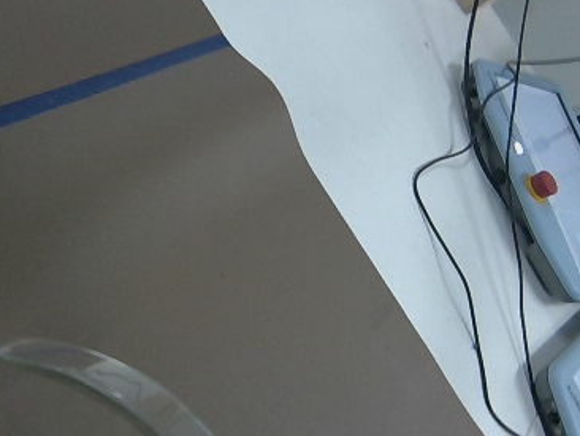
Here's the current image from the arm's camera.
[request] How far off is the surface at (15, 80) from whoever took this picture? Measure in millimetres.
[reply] 351 mm
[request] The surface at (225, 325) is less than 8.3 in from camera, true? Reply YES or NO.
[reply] NO
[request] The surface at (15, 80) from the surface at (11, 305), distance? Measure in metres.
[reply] 0.117 m
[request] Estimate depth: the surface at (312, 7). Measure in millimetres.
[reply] 775 mm
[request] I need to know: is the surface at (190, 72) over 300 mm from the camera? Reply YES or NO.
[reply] YES
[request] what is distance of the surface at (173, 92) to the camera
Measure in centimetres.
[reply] 42.3 cm
